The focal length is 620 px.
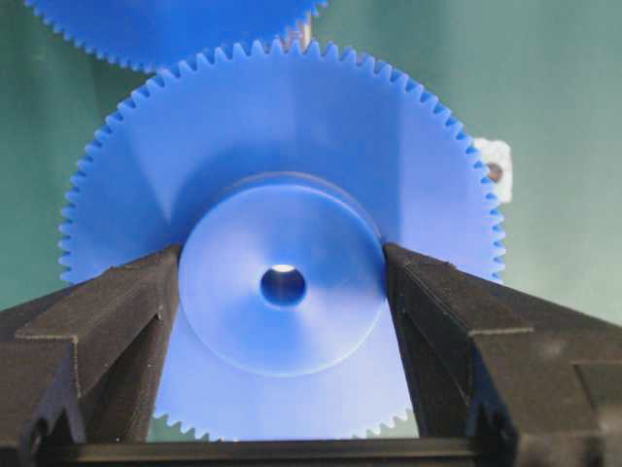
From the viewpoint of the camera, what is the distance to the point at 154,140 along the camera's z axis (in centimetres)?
16.2

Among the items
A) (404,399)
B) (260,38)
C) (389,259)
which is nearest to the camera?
(389,259)

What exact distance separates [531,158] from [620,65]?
0.056m

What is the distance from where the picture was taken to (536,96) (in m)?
0.286

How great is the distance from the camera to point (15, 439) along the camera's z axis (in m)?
0.080

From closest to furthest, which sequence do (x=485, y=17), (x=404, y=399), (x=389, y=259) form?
(x=389, y=259) < (x=404, y=399) < (x=485, y=17)

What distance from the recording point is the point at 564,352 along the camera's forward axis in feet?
0.297

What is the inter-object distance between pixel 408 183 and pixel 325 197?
0.026 m

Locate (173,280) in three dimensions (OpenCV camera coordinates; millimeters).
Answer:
(-31, 13, 153)

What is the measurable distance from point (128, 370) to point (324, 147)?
0.241 ft

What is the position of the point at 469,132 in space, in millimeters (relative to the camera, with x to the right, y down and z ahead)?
(81, -46, 292)

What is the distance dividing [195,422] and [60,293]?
0.253 feet

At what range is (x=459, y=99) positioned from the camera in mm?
288

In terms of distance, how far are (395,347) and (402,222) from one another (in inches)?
1.37

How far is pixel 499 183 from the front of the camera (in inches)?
11.75

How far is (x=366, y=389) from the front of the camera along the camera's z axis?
17.7 centimetres

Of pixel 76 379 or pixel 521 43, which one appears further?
pixel 521 43

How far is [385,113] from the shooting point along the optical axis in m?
0.159

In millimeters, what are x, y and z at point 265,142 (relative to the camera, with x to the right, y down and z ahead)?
(-9, -23, 162)

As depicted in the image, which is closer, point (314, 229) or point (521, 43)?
point (314, 229)

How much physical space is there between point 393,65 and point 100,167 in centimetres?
16.5

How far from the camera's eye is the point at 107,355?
4.46 inches

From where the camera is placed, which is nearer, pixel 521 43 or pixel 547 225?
pixel 521 43
